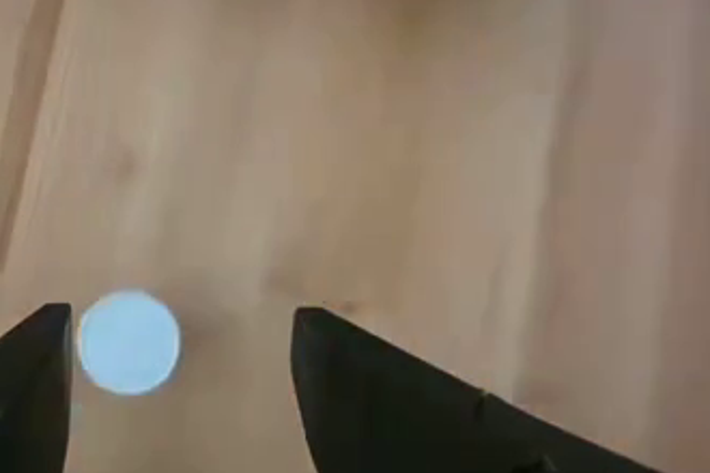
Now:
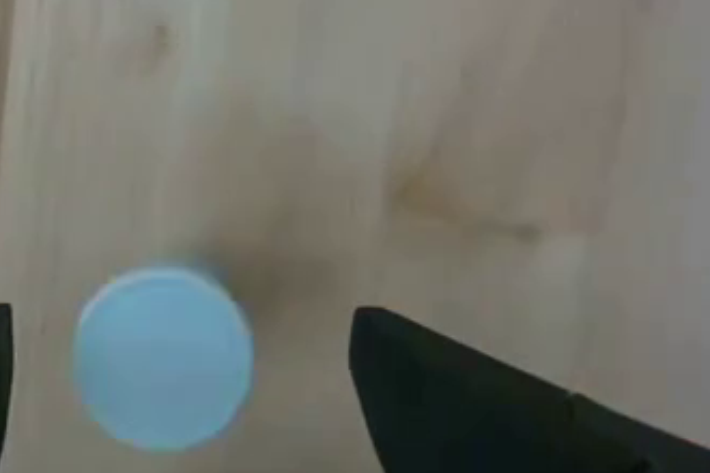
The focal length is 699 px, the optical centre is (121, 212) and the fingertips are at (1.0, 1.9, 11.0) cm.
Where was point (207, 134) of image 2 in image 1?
[155, 226]
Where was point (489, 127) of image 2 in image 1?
[328, 238]
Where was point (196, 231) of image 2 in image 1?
[143, 289]
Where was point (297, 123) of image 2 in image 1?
[213, 224]
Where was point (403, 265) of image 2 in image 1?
[275, 321]
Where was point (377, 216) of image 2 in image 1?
[259, 287]
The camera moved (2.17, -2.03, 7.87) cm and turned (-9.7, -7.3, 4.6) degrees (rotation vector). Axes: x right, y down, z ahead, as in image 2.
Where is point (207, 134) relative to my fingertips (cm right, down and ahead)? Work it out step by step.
Match in image 1: (155, 226)
Lens distortion: small
Without the rotation = (155, 226) rotated by (9.7, 7.3, -4.6) degrees = (243, 100)
Parallax in x = 243 − 207 = 36 px
Pixels from centre = 243 − 121 = 122 px
Depth = (focal length × move right − pixels from centre × move ahead) / parallax = (699 × 2.17 − 122 × 7.87) / 36 = (1516.83 − 960.14) / 36 = 556.69 / 36 = 15.5 cm
Right of the camera = (x − centre x) × depth / focal length = (207 − 121) × 15.5 / 699 = 1.9 cm
Down from the camera = (y − centre y) × depth / focal length = (134 − 212) × 15.5 / 699 = -1.7 cm
From the fingertips = (right, down, depth) − fingertips = (1.9, -1.7, 15.5) − (1.0, 1.9, 11.0) = (0.9, -3.6, 4.5) cm
Between the fingers? no
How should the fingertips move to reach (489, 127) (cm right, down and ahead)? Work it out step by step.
Match in image 1: (328, 238)
Lens distortion: small
Without the rotation = (328, 238) rotated by (9.7, 7.3, -4.6) degrees = (429, 96)
Parallax in x = 429 − 489 = -60 px
Pixels from centre = 429 − 121 = 308 px
Depth = (focal length × move right − pixels from centre × move ahead) / parallax = (699 × 2.17 − 308 × 7.87) / (-60) = (1516.83 − 2423.96) / (-60) = -907.13 / (-60) = 15.1 cm
Right of the camera = (x − centre x) × depth / focal length = (489 − 121) × 15.1 / 699 = 7.9 cm
Down from the camera = (y − centre y) × depth / focal length = (127 − 212) × 15.1 / 699 = -1.8 cm
From the fingertips = (right, down, depth) − fingertips = (7.9, -1.8, 15.1) − (1.0, 1.9, 11.0) = (6.9, -3.7, 4.1) cm
Between the fingers? no
